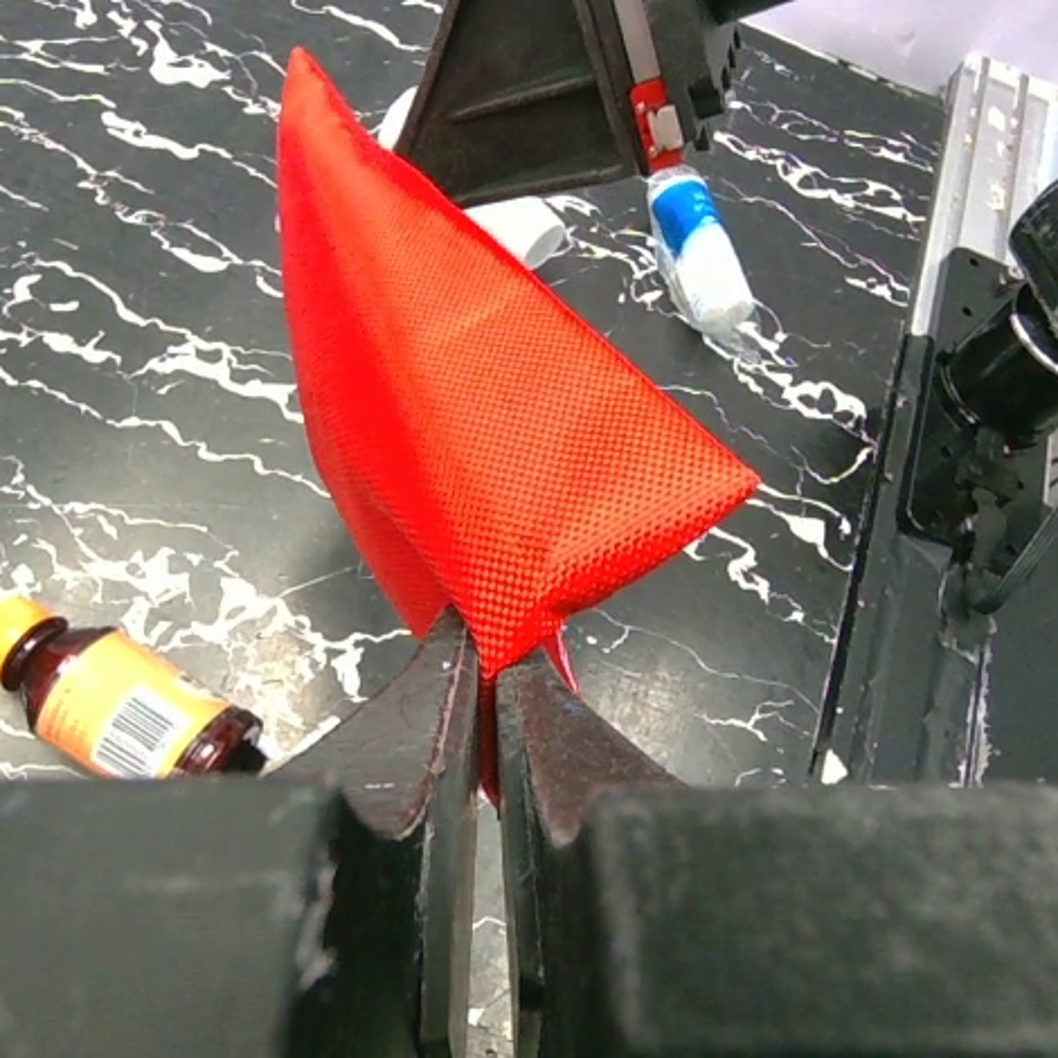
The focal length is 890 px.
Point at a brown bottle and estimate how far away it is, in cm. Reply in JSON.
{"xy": [113, 703], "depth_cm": 28.2}
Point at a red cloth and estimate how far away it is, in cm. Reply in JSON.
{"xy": [512, 473], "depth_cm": 12.9}
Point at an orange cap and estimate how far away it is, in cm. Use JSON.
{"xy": [7, 620], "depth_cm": 29.6}
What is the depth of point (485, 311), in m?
0.15
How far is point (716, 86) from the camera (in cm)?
19.2
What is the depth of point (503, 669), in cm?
11.7
